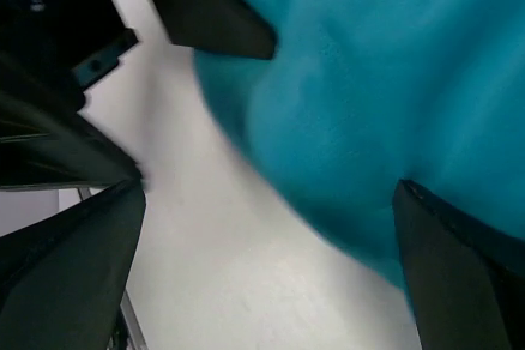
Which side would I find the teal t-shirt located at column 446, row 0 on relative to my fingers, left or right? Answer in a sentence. With the gripper as reference, the teal t-shirt located at column 446, row 0 sits to the right.
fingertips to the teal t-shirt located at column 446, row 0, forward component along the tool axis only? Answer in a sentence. Moving straight along its axis, the tool tip reaches the level of the teal t-shirt located at column 446, row 0 after 2.4 cm.
